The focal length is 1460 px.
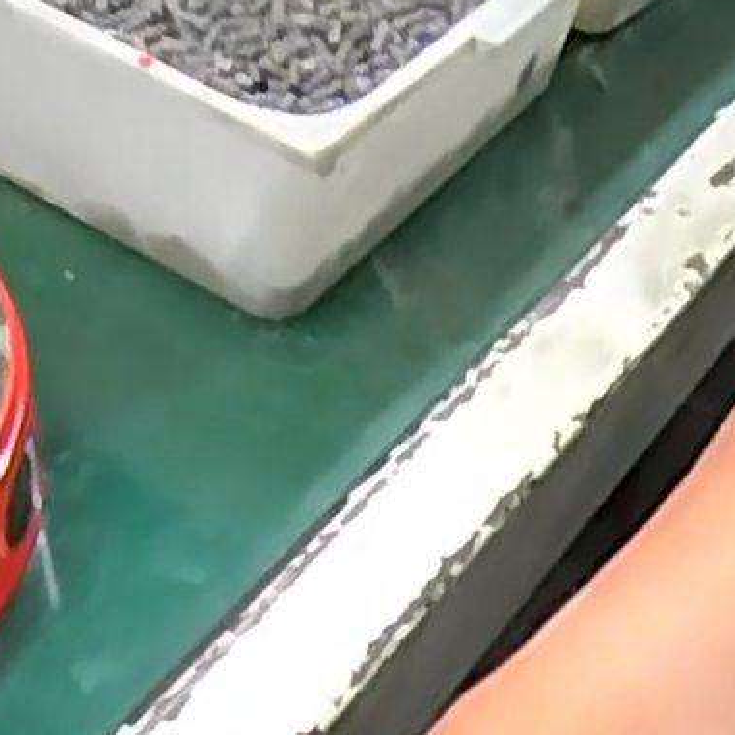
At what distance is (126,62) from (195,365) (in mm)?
125

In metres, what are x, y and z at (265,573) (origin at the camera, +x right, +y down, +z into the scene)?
(-0.036, 0.072, 0.511)

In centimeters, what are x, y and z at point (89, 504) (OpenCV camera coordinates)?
(-10.0, 4.9, 52.4)

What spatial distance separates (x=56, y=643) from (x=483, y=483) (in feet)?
0.535

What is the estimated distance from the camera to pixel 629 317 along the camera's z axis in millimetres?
606

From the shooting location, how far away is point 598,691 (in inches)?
11.03

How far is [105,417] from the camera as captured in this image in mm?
559

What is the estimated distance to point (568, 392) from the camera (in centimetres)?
57.0

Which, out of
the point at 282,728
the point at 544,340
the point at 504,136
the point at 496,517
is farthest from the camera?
the point at 504,136

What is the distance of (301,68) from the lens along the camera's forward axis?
27.48 inches

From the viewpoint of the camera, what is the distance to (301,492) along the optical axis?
541 millimetres

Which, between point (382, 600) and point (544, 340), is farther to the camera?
point (544, 340)

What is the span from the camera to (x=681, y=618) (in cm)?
28.4

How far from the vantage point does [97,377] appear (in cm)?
57.5

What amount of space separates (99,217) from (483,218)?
0.562 ft

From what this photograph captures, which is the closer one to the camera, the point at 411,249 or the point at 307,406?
the point at 307,406

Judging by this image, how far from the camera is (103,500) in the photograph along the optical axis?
52.5cm

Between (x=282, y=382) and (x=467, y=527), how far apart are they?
102 millimetres

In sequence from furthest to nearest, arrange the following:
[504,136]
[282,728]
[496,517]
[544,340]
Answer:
[504,136] > [544,340] > [496,517] > [282,728]

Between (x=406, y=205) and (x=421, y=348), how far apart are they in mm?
88

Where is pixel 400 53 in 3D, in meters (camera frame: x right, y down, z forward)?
(0.016, -0.150, 0.702)

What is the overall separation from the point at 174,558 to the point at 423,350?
0.138m

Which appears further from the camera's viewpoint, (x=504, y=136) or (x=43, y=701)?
(x=504, y=136)
